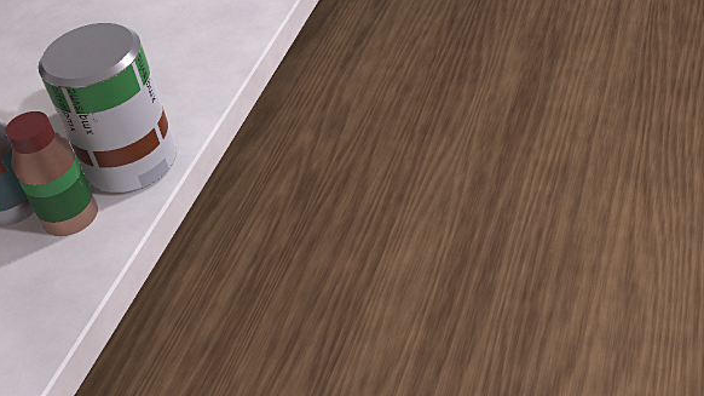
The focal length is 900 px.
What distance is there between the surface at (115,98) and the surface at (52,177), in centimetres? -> 7.0
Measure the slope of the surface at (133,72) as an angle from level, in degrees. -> 90
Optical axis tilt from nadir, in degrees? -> 45
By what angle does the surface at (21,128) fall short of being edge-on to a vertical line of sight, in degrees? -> 90
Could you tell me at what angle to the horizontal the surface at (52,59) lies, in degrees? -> 0
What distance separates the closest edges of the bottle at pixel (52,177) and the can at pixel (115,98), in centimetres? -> 0.7
